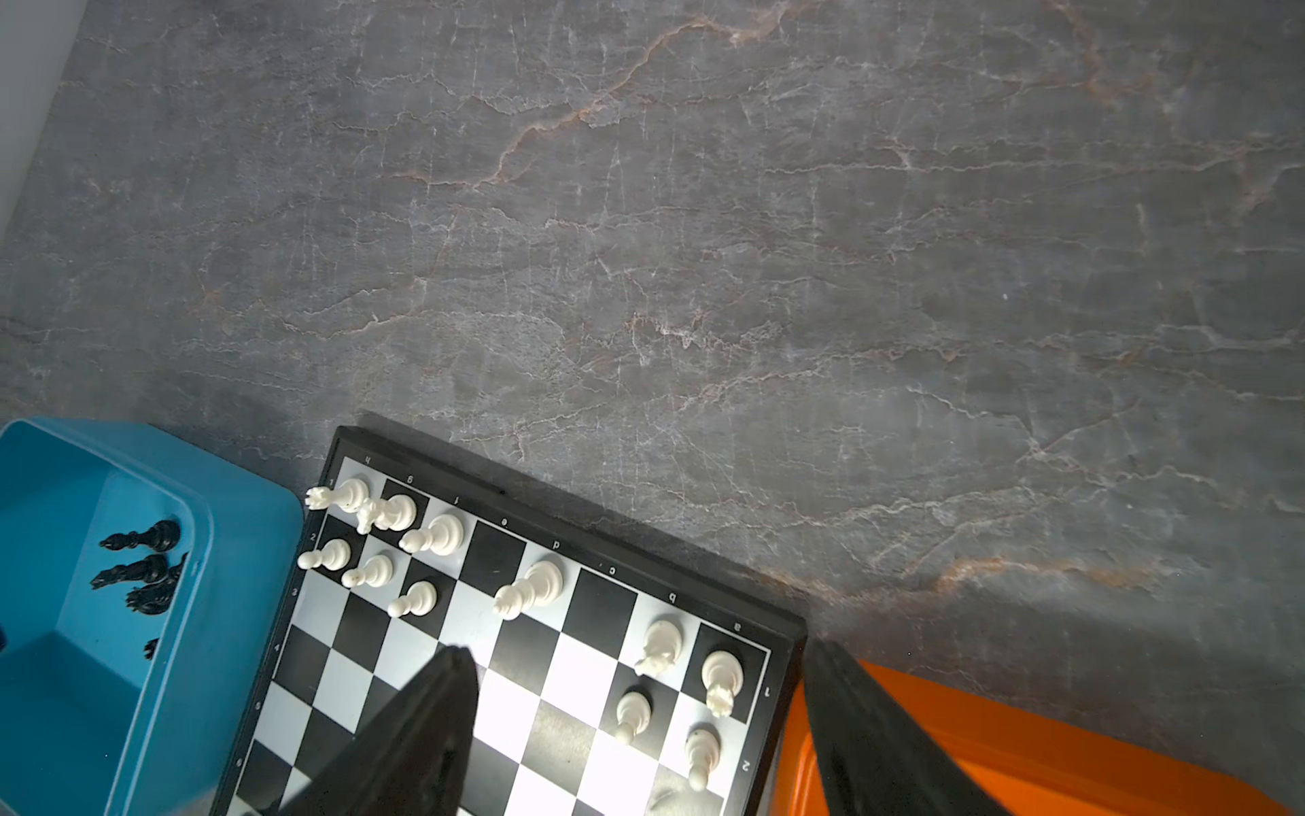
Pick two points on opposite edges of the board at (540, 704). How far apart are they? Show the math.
Physical size ≈ 27.9 cm
Opposite edges: (277, 619), (764, 778)
Size in the image = √((764 - 277)² + (778 - 619)²) = 512 px
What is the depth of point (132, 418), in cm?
34.2
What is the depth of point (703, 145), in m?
0.257
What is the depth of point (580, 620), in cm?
22.6
